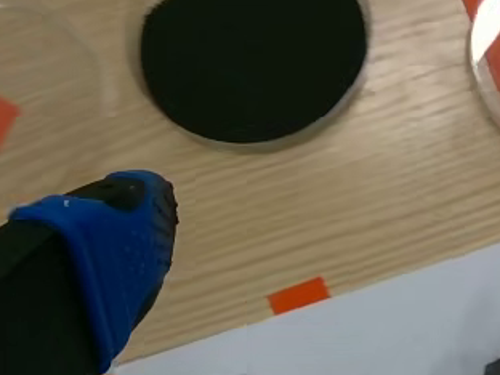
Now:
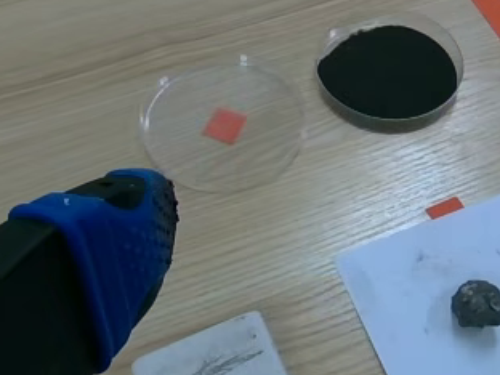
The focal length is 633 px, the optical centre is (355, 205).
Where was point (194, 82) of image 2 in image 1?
out of view
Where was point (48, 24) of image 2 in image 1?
out of view
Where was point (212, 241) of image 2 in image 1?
out of view
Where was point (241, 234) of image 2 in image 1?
out of view
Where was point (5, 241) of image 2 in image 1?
on the gripper
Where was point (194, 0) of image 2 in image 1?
out of view
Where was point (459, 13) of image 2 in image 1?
out of view
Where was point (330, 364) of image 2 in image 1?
out of view
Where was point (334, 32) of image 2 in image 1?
out of view
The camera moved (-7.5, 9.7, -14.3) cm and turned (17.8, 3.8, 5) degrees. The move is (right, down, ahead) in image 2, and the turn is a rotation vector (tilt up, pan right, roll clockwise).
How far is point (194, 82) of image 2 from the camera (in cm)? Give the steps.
Same point in image 1: out of view, so can't triangulate
Depth by eye ≈ 37.4 cm
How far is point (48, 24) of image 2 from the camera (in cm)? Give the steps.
Same point in image 1: out of view, so can't triangulate
Depth by eye ≈ 39.2 cm
